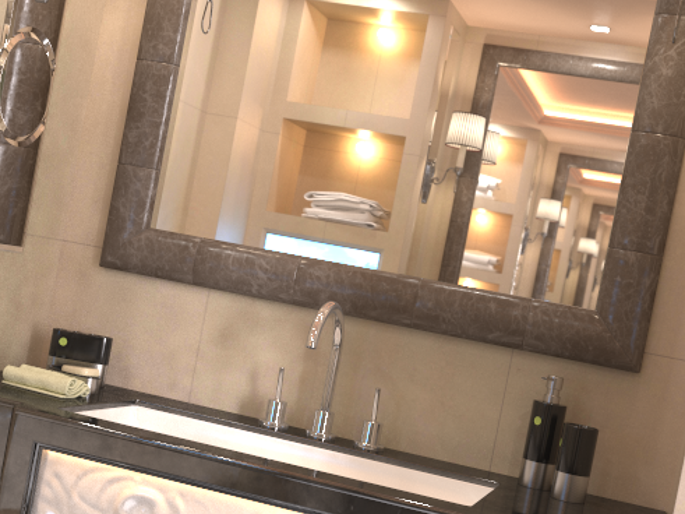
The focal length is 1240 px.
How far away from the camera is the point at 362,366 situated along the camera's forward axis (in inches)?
97.0

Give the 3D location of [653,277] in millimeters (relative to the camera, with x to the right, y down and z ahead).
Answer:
(575, 38, 2298)

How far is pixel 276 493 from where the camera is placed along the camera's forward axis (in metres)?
1.93

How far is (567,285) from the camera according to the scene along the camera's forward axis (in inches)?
92.5

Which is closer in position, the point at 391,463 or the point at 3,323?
the point at 391,463

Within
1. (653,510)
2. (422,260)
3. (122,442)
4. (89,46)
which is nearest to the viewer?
(122,442)

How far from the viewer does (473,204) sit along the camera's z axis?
7.90ft

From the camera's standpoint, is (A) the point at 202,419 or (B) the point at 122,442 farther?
(A) the point at 202,419

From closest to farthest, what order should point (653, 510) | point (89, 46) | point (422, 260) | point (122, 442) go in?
point (122, 442) → point (653, 510) → point (422, 260) → point (89, 46)

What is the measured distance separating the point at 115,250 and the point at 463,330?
754mm

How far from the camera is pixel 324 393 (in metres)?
2.40

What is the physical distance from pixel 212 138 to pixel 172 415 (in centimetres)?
58

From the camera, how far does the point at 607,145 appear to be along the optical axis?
7.70 ft

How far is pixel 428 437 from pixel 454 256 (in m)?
0.36

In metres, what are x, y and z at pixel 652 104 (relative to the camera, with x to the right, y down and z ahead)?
(0.57, -0.28, 2.31)

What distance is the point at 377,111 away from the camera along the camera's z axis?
8.11 feet

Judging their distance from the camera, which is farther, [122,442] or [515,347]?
[515,347]

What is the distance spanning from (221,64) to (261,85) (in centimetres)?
10

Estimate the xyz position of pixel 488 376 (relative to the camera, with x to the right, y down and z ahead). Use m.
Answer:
(0.28, 0.23, 2.40)

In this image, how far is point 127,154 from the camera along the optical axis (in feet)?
8.50

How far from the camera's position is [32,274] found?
2.57 m

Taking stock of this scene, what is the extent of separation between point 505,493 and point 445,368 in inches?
14.1

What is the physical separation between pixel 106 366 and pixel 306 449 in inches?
18.7
